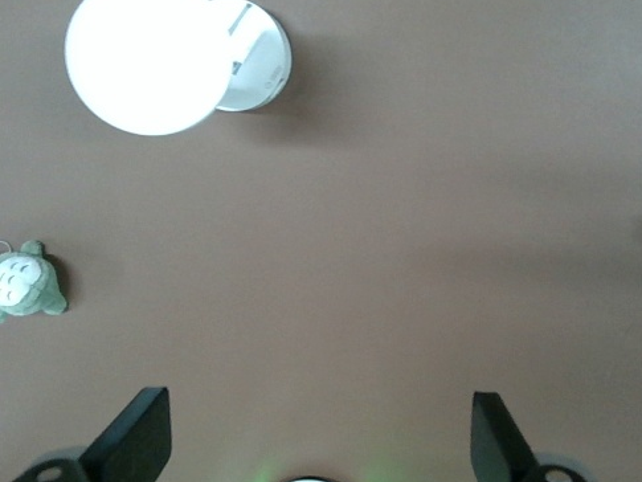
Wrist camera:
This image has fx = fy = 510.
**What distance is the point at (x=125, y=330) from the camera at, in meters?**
0.700 meters

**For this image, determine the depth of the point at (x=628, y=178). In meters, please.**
0.560 meters

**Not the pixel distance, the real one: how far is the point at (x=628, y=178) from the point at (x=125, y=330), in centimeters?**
65.4 centimeters

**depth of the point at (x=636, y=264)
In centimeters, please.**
58.5 centimeters

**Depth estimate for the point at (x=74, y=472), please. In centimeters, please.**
11.1 centimeters

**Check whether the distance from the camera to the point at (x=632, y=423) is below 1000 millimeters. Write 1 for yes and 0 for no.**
1

